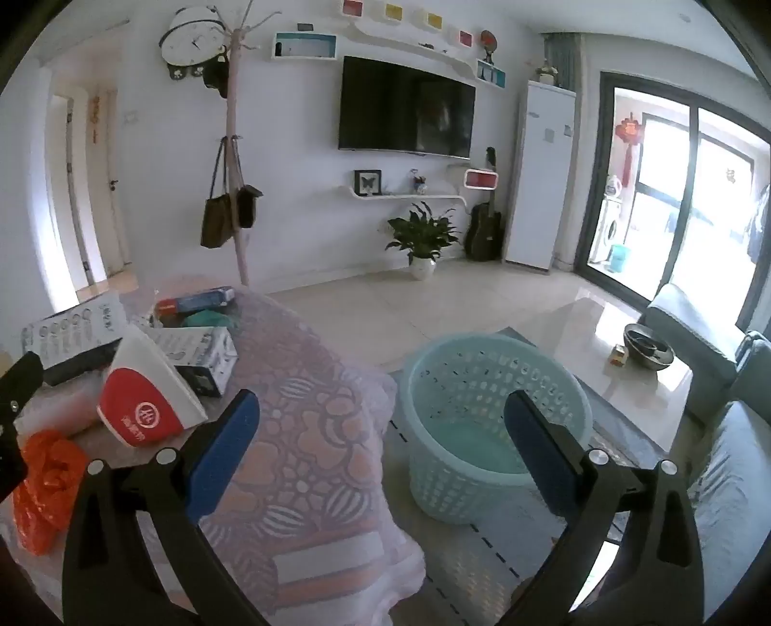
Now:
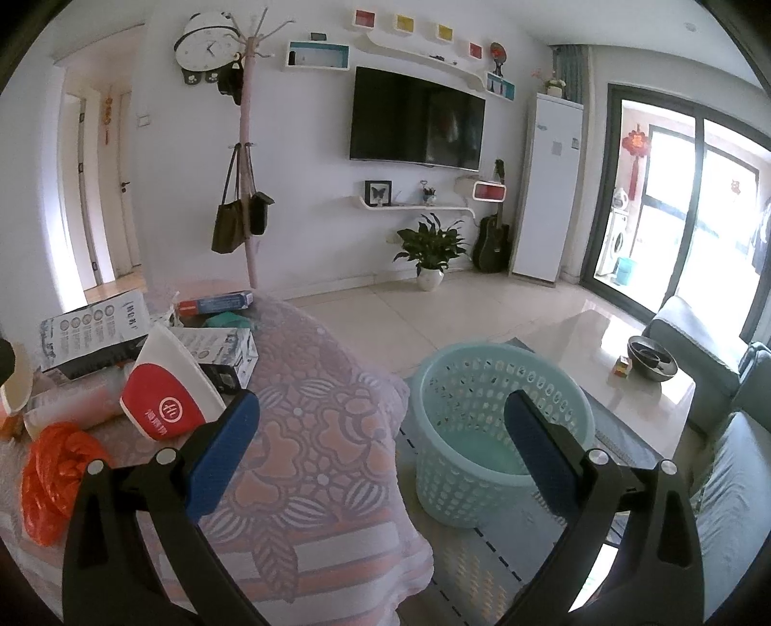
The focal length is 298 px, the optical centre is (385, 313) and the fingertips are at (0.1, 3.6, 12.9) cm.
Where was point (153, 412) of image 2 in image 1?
[129, 418]
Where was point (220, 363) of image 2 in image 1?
[195, 365]
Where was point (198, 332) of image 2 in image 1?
[175, 332]
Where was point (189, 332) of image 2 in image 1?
[166, 333]
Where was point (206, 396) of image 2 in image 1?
[182, 399]
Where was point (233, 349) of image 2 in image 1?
[209, 349]
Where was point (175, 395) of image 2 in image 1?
[150, 399]
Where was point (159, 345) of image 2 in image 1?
[133, 348]
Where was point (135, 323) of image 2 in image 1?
[111, 326]
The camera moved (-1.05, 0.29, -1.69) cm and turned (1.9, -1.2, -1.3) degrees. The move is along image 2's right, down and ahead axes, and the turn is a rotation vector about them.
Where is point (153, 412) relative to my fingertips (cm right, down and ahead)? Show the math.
Same point in image 1: (129, 418)
Lens distortion: too large to triangulate
Estimated depth ≈ 16.7 cm
Right of the camera ≈ -17.9 cm
Down from the camera ≈ 7.6 cm
From the fingertips = (right, down, depth) − fingertips = (-17.9, 7.6, 16.7) − (0.1, 3.6, 12.9) = (-18.0, 4.0, 3.8) cm
If I closed now, would that point be between the fingertips? no
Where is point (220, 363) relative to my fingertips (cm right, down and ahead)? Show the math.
Same point in image 1: (195, 365)
Lens distortion: too large to triangulate
Estimated depth ≈ 21.8 cm
Right of the camera ≈ -13.7 cm
Down from the camera ≈ 4.2 cm
From the fingertips = (right, down, depth) − fingertips = (-13.7, 4.2, 21.8) − (0.1, 3.6, 12.9) = (-13.8, 0.6, 8.9) cm
If I closed now, would that point be between the fingertips? no
